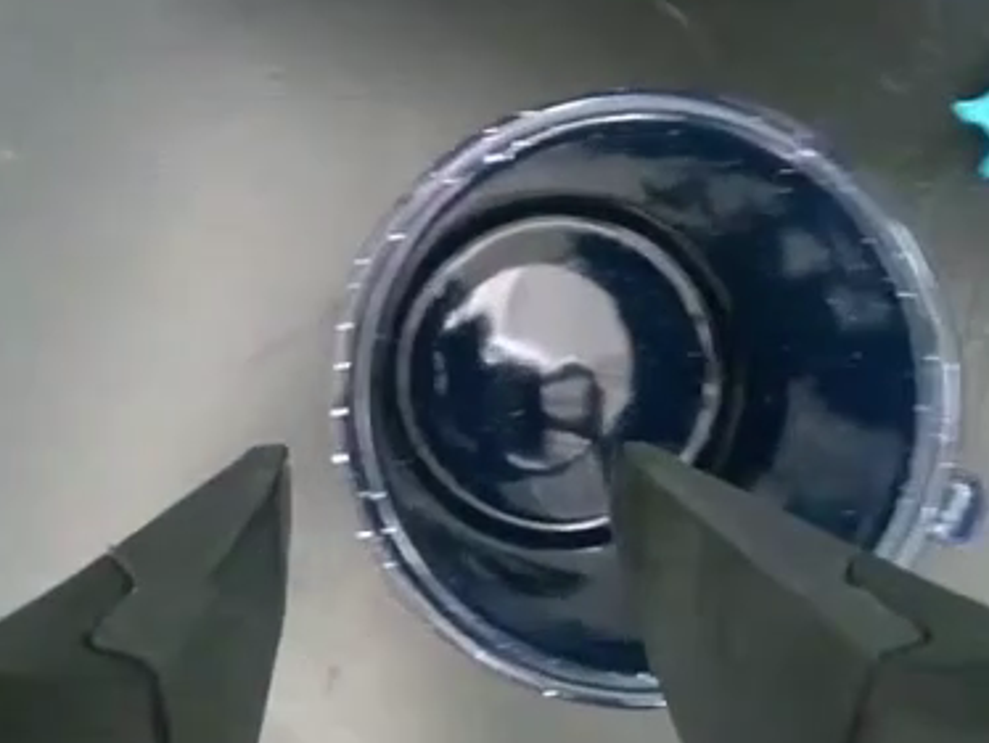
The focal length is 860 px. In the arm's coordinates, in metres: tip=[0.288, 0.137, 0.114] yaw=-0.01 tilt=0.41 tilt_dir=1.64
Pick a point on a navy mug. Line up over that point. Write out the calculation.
Navy mug: at (649, 424)
Spot straight below the gripper: (435, 440)
Gap right in the picture ≈ 0.052 m
Gap up in the picture ≈ 0.005 m
Picture right, in the arm's axes = (cos(yaw), sin(yaw)) = (cos(-0.01), sin(-0.01)) = (1.000, -0.010)
Picture up, in the arm's axes = (-sin(yaw), cos(yaw)) = (0.010, 1.000)
Move = gap right × picture right + gap up × picture up = 0.052 × (1.000, -0.010) + 0.005 × (0.010, 1.000) = (0.052, 0.004) m
Target = tip + move = (0.288, 0.137) + (0.052, 0.004) = (0.340, 0.141) m
Length of the move = √(0.052² + 0.004²) = 0.052 m
Lined up before moving (within 0.02 m)? 0.052 ≥ 0.02, so no
